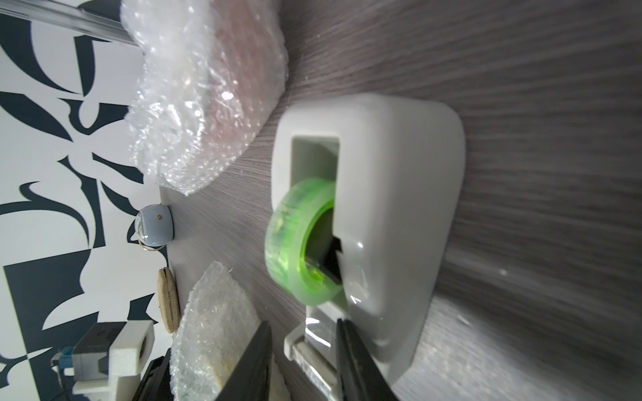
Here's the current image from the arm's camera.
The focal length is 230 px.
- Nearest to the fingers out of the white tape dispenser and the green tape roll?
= green tape roll
